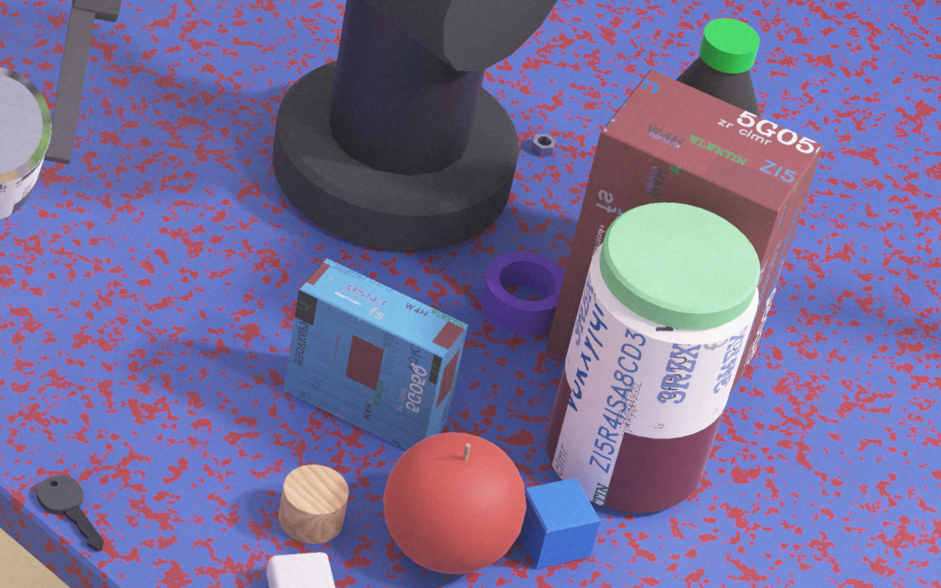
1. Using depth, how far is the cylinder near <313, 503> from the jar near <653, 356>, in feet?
Approx. 0.6 feet
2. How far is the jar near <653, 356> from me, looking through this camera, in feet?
Approx. 4.1 feet
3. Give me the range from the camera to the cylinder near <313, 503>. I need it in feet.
Approx. 4.2 feet
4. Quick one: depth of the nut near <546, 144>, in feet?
Approx. 5.1 feet
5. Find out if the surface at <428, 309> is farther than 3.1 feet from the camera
Yes
